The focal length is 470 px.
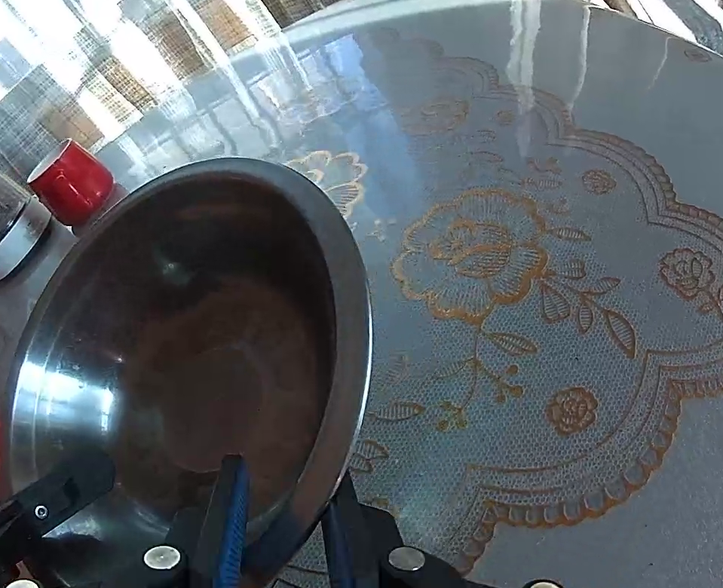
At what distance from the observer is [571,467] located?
158mm

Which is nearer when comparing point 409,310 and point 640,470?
point 640,470

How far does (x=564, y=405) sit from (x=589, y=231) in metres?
0.099

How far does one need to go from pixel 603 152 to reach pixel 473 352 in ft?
0.530

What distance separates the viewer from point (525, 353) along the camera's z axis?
7.73 inches

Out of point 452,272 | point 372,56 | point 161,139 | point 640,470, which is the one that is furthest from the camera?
point 161,139

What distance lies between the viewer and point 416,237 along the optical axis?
0.263 m

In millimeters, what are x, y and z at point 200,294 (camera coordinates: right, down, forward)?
(-69, 0, 192)

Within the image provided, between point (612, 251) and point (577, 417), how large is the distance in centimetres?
9.0

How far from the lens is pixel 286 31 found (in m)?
0.648

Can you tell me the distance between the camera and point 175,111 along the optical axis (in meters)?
0.607

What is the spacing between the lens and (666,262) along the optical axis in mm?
195

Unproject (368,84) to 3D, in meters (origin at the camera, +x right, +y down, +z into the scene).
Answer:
(0.013, -0.200, 0.412)

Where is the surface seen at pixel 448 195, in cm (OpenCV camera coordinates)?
(5.4, -6.0, 27.7)

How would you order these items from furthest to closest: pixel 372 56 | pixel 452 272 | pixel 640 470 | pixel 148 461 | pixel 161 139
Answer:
pixel 161 139
pixel 372 56
pixel 452 272
pixel 148 461
pixel 640 470

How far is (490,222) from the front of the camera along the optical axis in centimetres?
25.1

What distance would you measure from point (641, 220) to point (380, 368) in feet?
0.531

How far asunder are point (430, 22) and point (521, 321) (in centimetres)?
42.0

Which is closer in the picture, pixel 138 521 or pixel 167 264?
pixel 138 521

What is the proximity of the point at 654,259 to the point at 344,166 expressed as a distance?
0.732ft

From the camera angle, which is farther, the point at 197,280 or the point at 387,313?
the point at 387,313

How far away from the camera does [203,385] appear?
184mm

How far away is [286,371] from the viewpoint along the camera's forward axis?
0.542ft
